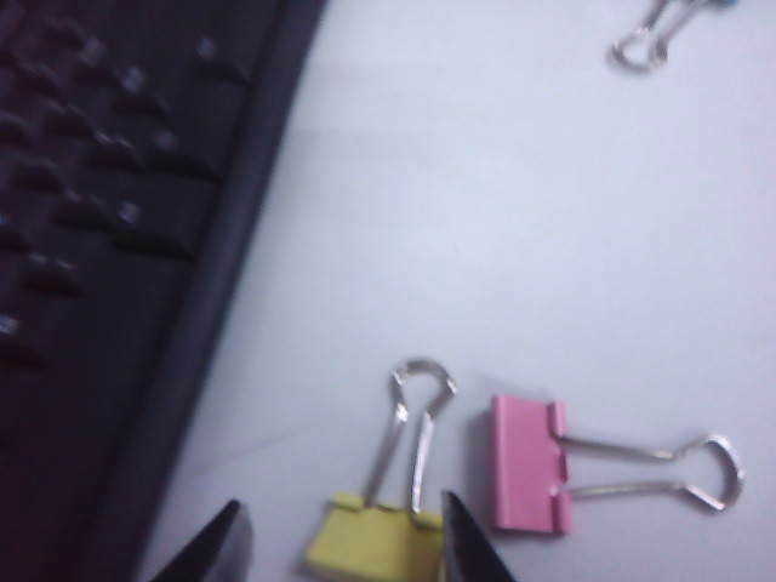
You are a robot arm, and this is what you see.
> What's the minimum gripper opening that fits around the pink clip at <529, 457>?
~1.5 centimetres.
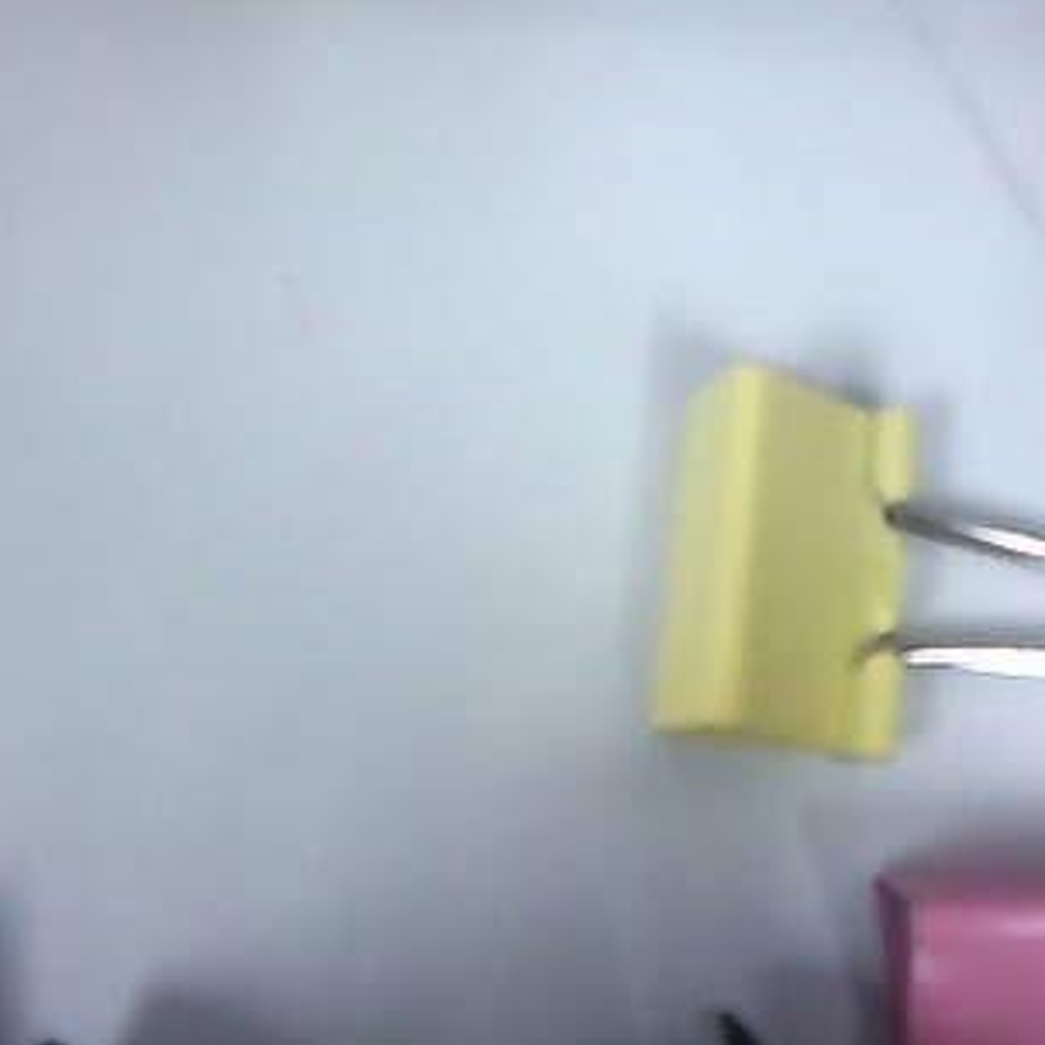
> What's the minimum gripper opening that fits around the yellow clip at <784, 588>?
~1.5 centimetres.
